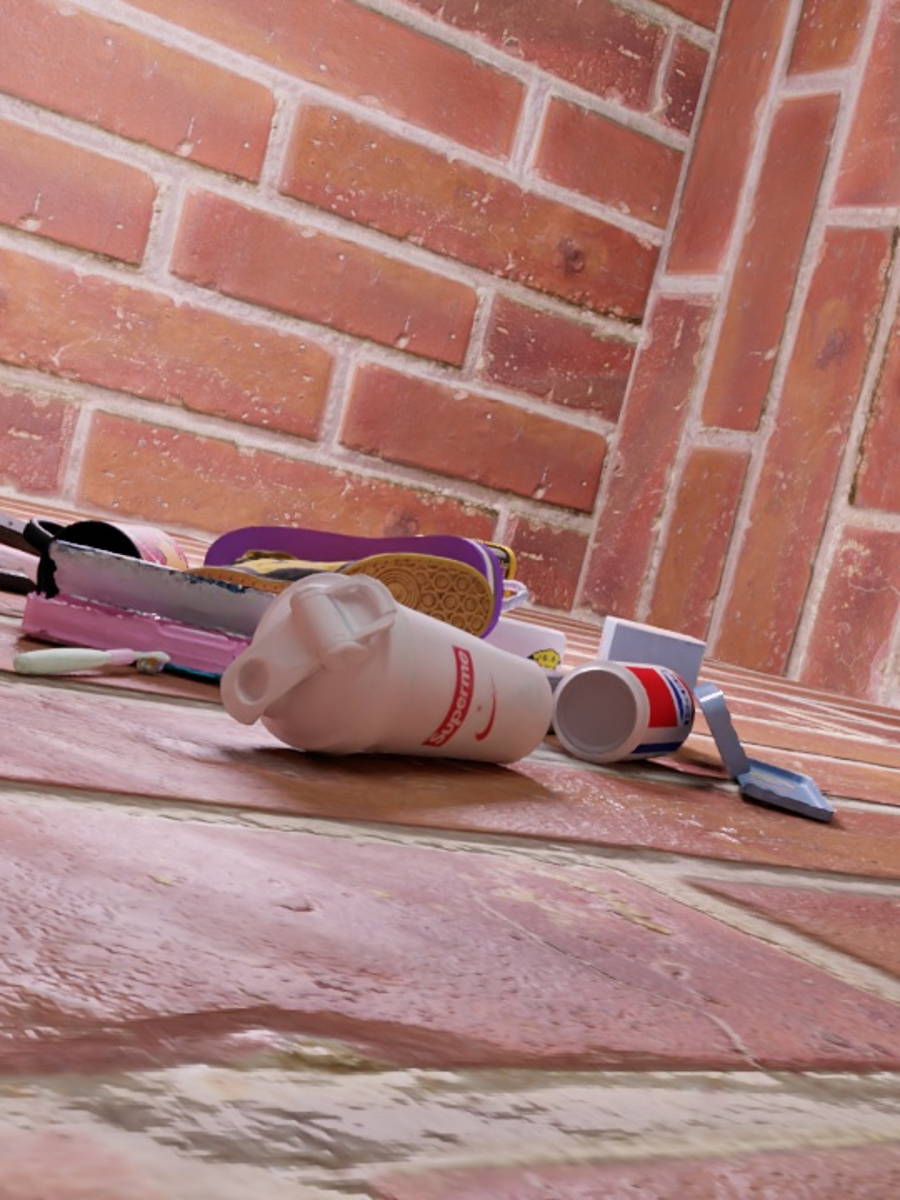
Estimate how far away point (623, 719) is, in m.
1.06
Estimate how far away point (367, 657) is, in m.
0.80
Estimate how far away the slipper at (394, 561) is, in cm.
121.0
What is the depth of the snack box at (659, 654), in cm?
129.3
